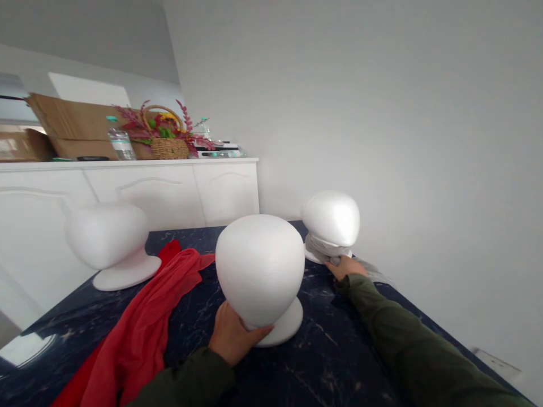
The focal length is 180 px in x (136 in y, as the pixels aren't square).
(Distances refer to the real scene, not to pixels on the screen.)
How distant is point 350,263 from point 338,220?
0.507 feet

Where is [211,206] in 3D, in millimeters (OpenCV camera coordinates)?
(-350, 22, 1035)

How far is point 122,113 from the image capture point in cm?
73.7

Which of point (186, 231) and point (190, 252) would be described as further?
point (186, 231)

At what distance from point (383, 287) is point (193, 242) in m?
0.679

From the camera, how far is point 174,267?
1.601ft

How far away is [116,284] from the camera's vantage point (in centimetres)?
45.0

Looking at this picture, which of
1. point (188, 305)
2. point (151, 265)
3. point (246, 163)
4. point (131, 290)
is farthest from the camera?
point (246, 163)

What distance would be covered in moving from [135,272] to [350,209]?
0.630 metres

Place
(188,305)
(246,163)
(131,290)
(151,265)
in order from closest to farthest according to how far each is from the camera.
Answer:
(188,305), (131,290), (151,265), (246,163)

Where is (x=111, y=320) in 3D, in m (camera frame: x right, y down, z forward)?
(-0.346, 0.336, 0.367)

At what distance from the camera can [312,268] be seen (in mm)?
533

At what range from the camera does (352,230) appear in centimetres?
49.6

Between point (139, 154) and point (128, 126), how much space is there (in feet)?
0.516

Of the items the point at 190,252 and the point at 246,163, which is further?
the point at 246,163

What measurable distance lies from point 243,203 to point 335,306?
89.5 cm

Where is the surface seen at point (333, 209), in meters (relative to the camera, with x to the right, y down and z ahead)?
(0.170, 0.024, 0.486)

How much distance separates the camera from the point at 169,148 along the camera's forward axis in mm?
776

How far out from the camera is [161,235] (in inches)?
31.16

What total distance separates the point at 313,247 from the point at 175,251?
1.563ft

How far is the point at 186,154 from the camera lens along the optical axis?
2.780 feet

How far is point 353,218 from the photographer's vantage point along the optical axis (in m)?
0.496

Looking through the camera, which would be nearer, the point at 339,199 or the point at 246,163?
the point at 339,199
